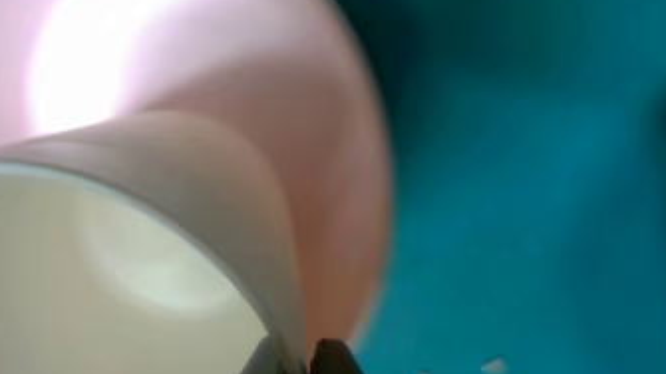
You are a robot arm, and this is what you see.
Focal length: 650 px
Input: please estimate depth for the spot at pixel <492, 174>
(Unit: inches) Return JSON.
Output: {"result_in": 6.0}
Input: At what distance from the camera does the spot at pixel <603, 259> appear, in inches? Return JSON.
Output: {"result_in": 6.0}
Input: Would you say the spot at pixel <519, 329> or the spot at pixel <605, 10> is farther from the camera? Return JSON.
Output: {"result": "spot at pixel <519, 329>"}
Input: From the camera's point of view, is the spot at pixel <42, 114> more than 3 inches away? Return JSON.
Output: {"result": true}
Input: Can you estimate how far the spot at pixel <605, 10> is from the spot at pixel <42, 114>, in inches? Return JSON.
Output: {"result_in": 5.1}
